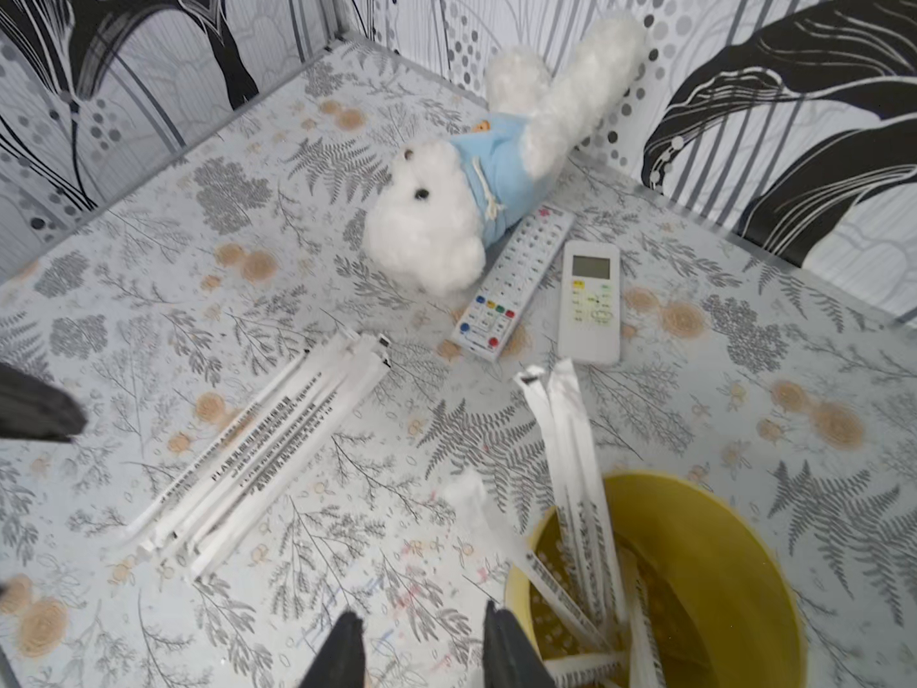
[request] Which way would a fan aimed from the soft toy at (471, 181) at the yellow cup at (724, 616) push the air, left or right as seen by the camera?
a. left
b. right
[reply] b.
[request] Is it false that the yellow cup at (724, 616) sits left of the photo's centre?
a. no
b. yes
[reply] b.
[request] If this photo were turned upside down, which would then appear lower in it: the soft toy at (471, 181) or the yellow cup at (724, 616)?
a. the soft toy
b. the yellow cup
[reply] a.
